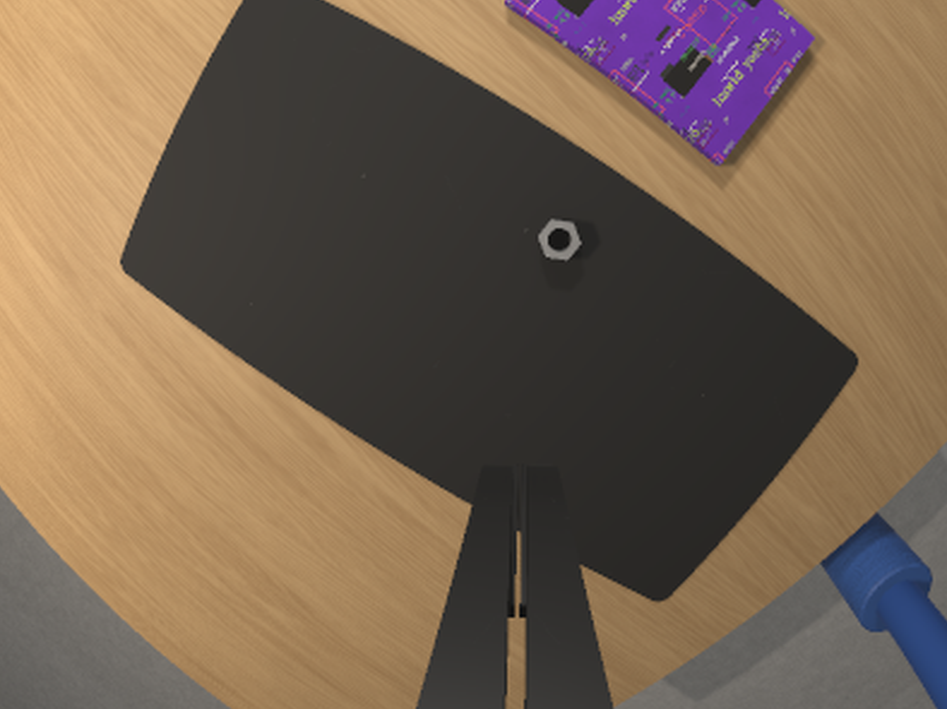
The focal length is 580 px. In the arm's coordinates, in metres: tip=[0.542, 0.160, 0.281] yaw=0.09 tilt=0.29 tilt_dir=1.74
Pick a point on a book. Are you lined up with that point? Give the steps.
Book: pixel (662, 20)
Spot straight below the gripper: (533, 270)
Error right in the image ≈ 0.088 m
Error up in the image ≈ 0.181 m
Image right, in the arm's axes = (cos(yaw), sin(yaw)) = (cos(0.09), sin(0.09)) = (0.996, 0.090)
Image up, in the arm's axes = (-sin(yaw), cos(yaw)) = (-0.090, 0.996)
Move = error right × image right + error up × image up = 0.088 × (0.996, 0.090) + 0.181 × (-0.090, 0.996) = (0.071, 0.188) m
Target = tip + move = (0.542, 0.160) + (0.071, 0.188) = (0.613, 0.348) m
Distance to move = √(0.071² + 0.188²) = 0.201 m
Lined up (within 0.02 m)? 0.201 ≥ 0.02, so no
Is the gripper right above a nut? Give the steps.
Nut: pixel (573, 239)
Spot straight below the gripper: (533, 270)
Error right in the image ≈ 0.026 m
Error up in the image ≈ 0.024 m
Image right, in the arm's axes = (cos(yaw), sin(yaw)) = (cos(0.09), sin(0.09)) = (0.996, 0.090)
Image up, in the arm's axes = (-sin(yaw), cos(yaw)) = (-0.090, 0.996)
Move = error right × image right + error up × image up = 0.026 × (0.996, 0.090) + 0.024 × (-0.090, 0.996) = (0.024, 0.026) m
Target = tip + move = (0.542, 0.160) + (0.024, 0.026) = (0.566, 0.186) m
Distance to move = √(0.024² + 0.026²) = 0.035 m
Lined up (within 0.02 m)? 0.035 ≥ 0.02, so no
